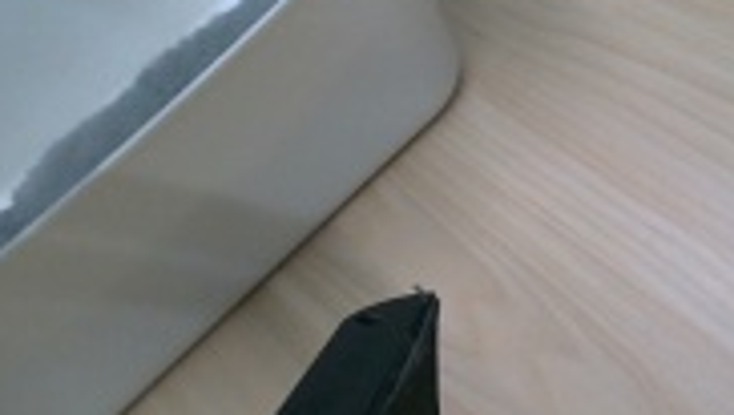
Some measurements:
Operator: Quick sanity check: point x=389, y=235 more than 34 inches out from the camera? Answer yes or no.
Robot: no
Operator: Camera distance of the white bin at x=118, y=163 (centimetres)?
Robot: 30.2 centimetres
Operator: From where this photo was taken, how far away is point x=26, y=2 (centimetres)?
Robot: 46.7 centimetres
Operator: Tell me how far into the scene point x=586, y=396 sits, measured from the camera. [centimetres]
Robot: 27.5 centimetres
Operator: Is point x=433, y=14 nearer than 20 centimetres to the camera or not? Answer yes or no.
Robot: no
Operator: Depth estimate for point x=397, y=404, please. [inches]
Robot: 3.2 inches
